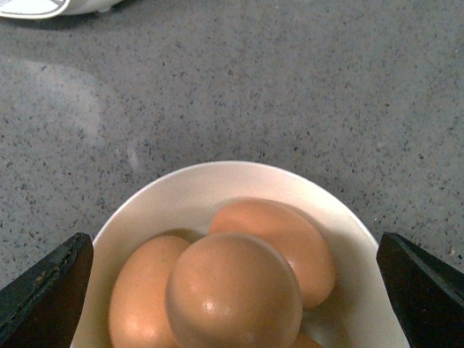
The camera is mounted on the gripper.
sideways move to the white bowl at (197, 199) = left by 10 mm
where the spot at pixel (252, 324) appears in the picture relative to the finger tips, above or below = below
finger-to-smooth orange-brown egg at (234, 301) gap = 17 mm
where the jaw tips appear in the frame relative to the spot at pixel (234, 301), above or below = above
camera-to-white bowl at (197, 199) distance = 157 mm
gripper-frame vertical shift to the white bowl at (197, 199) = down by 22 mm
